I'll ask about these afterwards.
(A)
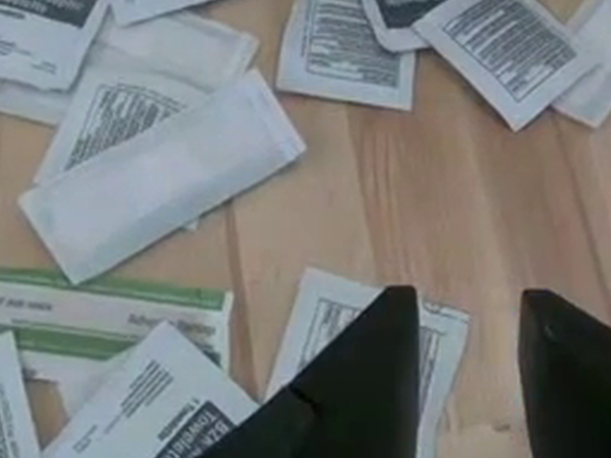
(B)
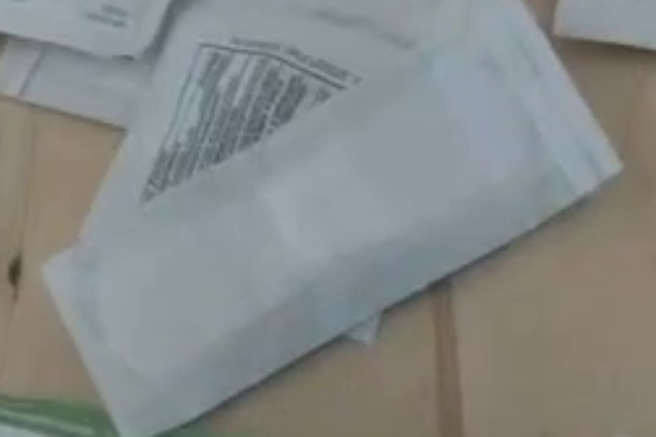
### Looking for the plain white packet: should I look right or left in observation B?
right

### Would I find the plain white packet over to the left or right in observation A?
left

